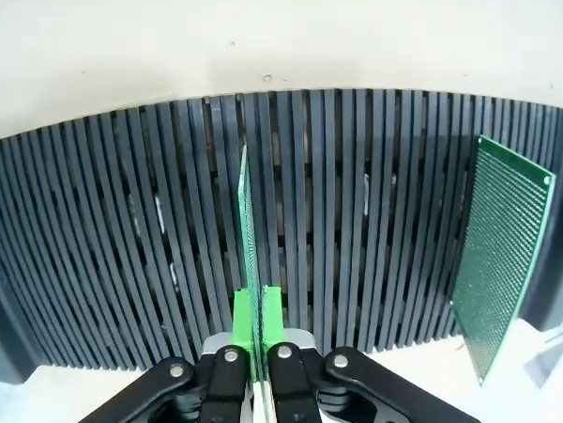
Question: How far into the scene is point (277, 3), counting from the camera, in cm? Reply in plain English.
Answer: Point (277, 3) appears at a camera distance of 15.6 cm.

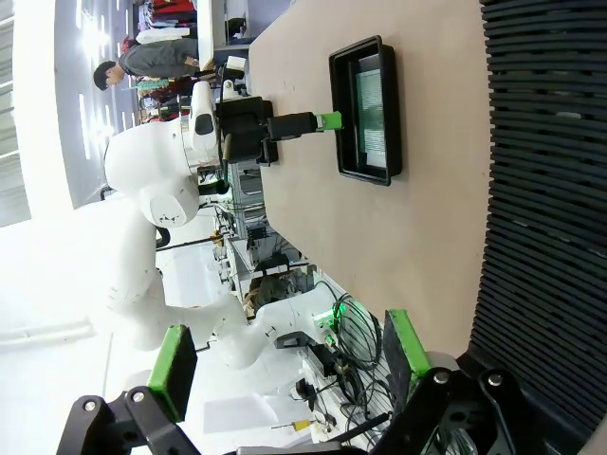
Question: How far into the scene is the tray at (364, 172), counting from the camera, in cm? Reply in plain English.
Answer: The tray at (364, 172) appears at a camera distance of 48.1 cm.

